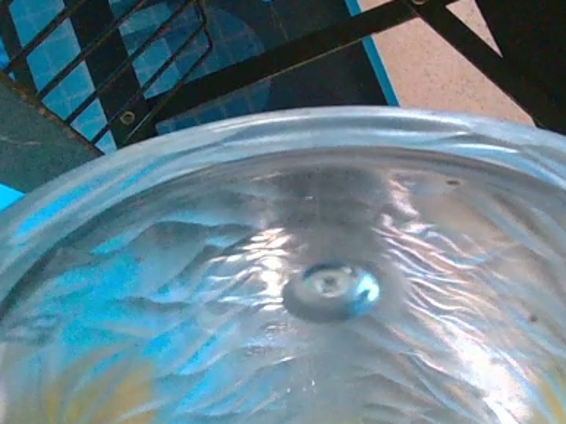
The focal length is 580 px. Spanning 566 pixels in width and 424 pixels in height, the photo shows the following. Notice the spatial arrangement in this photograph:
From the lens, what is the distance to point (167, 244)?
0.077 meters

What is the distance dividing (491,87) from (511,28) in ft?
0.592

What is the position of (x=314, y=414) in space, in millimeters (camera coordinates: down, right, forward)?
(27, 4, 77)

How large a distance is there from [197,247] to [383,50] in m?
0.623

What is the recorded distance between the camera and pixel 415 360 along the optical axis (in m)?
0.077

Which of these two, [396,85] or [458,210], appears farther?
[396,85]

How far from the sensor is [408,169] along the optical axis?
0.236 feet

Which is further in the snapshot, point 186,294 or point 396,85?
point 396,85

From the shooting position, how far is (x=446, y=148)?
71 millimetres

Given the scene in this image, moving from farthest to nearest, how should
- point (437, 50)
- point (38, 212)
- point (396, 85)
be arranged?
point (396, 85) > point (437, 50) > point (38, 212)

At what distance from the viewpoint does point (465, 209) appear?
0.245 feet

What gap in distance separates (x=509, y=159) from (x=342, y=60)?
712 millimetres

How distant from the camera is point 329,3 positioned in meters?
0.753

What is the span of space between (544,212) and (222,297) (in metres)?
0.045

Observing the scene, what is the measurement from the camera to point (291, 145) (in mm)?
72

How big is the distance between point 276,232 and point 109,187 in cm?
2.2

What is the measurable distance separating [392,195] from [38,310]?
0.046 meters

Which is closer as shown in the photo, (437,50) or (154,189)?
(154,189)

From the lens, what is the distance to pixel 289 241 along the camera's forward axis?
0.078 metres

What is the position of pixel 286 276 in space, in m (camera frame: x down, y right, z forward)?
(0.009, 0.001, 0.079)

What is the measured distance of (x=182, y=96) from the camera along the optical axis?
236 mm

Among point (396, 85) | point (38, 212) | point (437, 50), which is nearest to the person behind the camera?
point (38, 212)

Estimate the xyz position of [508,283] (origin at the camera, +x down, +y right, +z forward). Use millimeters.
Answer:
(10, 31, 77)
